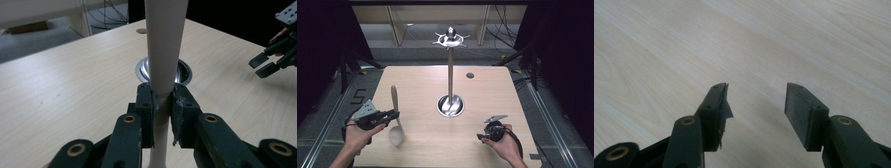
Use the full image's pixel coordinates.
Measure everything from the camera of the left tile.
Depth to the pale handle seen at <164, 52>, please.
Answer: 7.2 centimeters
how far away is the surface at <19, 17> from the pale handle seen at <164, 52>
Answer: 161.4 centimeters
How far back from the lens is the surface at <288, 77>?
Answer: 40.9 centimeters
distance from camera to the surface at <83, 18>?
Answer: 158.8 centimeters
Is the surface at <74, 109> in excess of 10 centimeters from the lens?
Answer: yes
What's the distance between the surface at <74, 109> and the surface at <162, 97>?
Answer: 25.4 centimeters
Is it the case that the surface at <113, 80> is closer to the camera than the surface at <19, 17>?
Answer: yes
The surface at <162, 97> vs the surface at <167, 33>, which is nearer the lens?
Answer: the surface at <167, 33>
